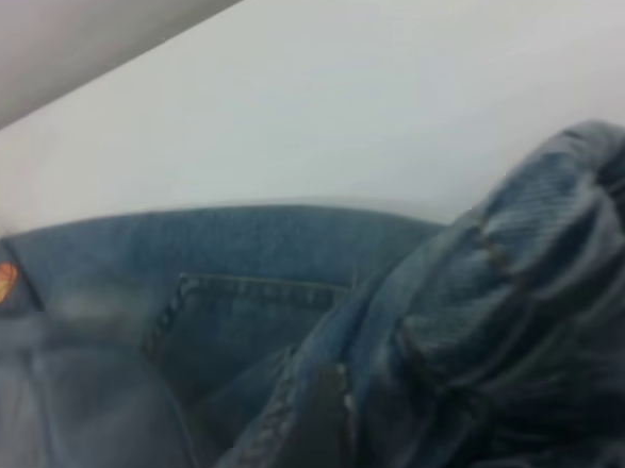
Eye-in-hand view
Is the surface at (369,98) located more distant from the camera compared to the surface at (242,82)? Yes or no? No.
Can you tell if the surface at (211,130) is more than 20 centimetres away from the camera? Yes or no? Yes.
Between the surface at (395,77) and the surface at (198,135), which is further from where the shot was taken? The surface at (198,135).
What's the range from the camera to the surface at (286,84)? About 28.4 centimetres.
